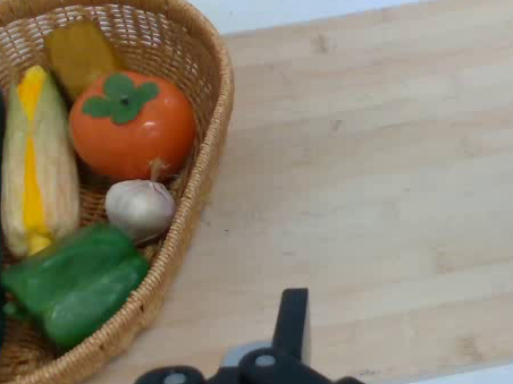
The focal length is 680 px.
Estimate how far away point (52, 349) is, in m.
0.47
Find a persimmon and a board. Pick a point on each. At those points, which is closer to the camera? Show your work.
Persimmon: at (131, 127), depth ≈ 49.7 cm
Board: at (403, 182), depth ≈ 54.7 cm
Depths: 49.7 < 54.7
Answer: persimmon
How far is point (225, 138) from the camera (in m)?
0.54
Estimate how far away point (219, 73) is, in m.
0.52
